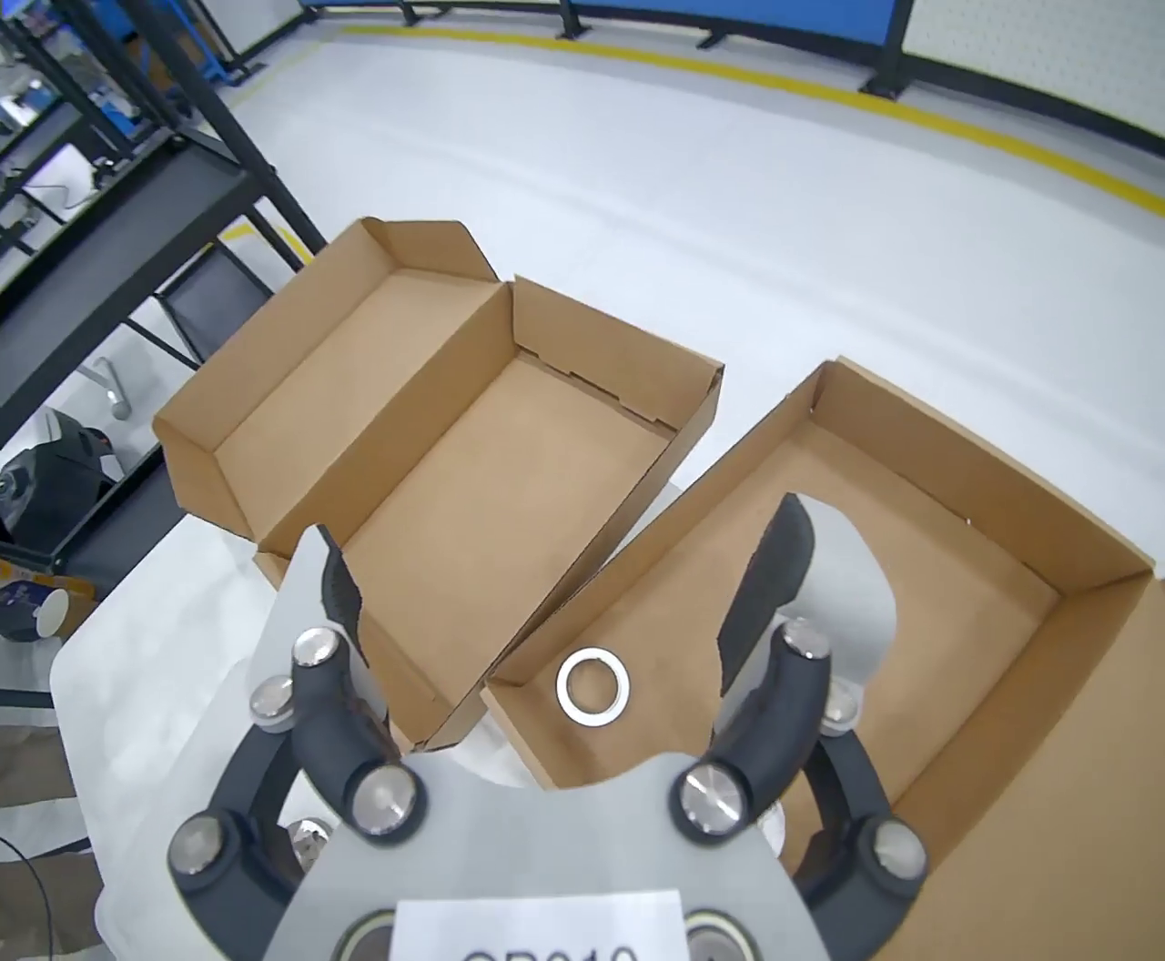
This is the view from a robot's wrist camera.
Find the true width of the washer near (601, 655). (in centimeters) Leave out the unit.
5.0
